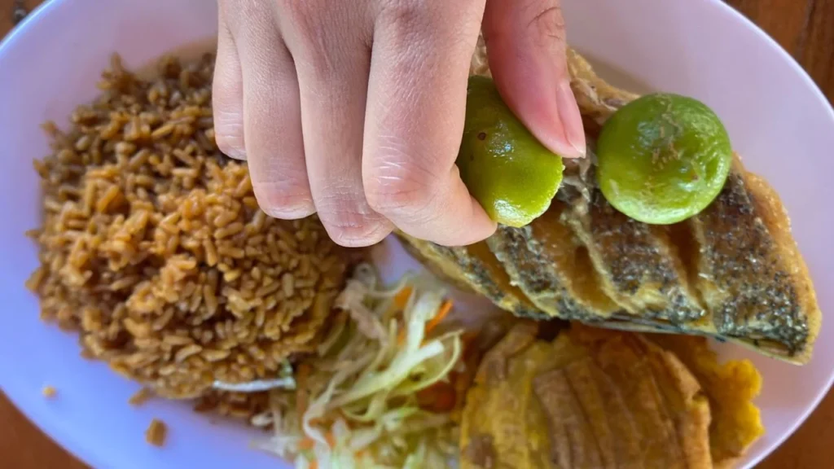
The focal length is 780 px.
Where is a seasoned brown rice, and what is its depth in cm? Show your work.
Position in the image: (173, 243)
Opposite edges: (82, 106), (261, 376)
Size in the image = sqrt((261 - 82)^2 + (376 - 106)^2) = 324 px
True size: about 11.3 cm
Depth = focal length * true size / size in the image = 780 * 11.3 / 324 = 27.2 cm
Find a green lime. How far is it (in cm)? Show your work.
Position in the image: (504, 160)
Opposite edges: (471, 78), (530, 221)
Size in the image = sqrt((530 - 471)^2 + (221 - 78)^2) = 155 px
True size: about 3.6 cm
Depth = focal length * true size / size in the image = 780 * 3.6 / 155 = 18.1 cm
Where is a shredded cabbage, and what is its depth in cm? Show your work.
Position in the image: (372, 383)
Opposite edges: (320, 467), (436, 282)
Size in the image = sqrt((436 - 320)^2 + (467 - 282)^2) = 218 px
True size: about 8.1 cm
Depth = focal length * true size / size in the image = 780 * 8.1 / 218 = 29.0 cm
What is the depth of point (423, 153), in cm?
15.2
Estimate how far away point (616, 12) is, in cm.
27.4
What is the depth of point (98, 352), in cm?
26.7
